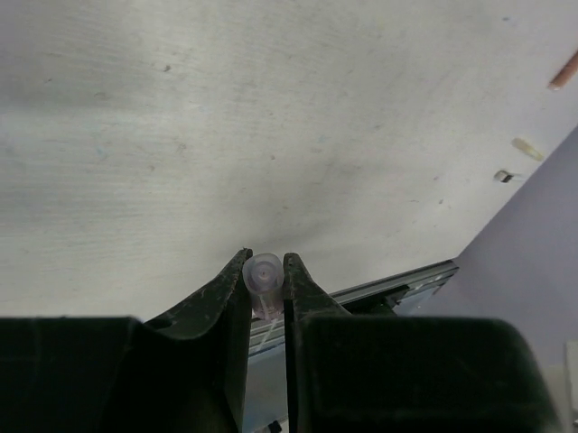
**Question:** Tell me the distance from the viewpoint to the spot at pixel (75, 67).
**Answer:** About 14.2 cm from the camera.

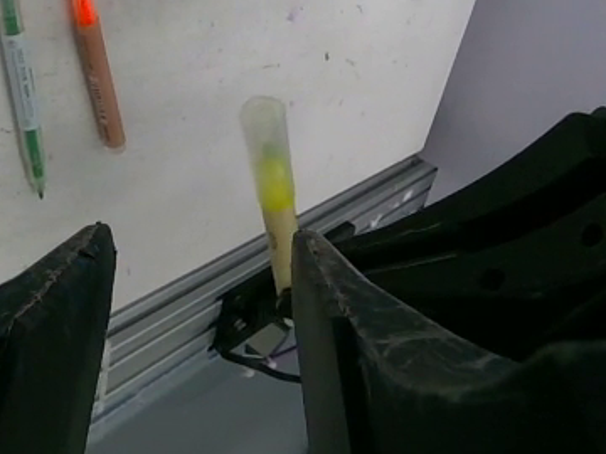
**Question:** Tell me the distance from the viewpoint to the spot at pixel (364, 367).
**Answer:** About 7.6 cm from the camera.

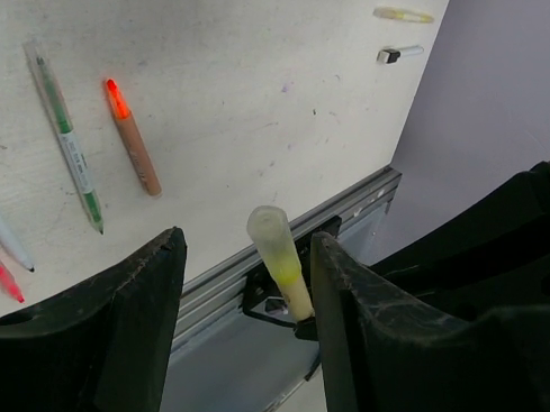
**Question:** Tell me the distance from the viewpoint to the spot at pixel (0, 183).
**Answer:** About 24.4 cm from the camera.

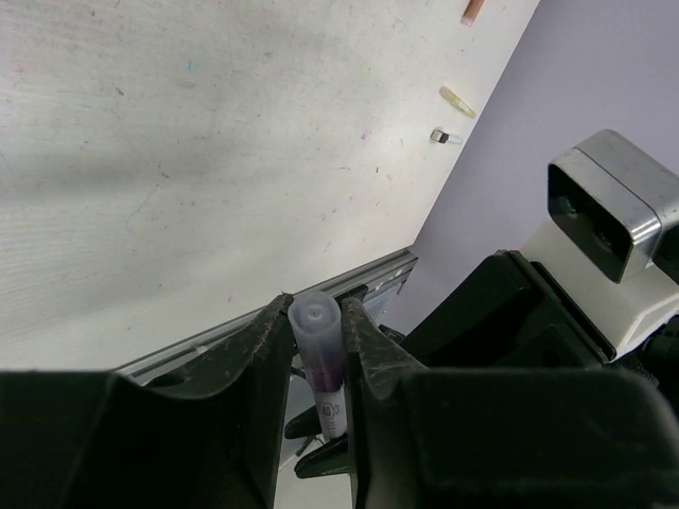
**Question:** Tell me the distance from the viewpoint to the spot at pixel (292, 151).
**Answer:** About 32.6 cm from the camera.

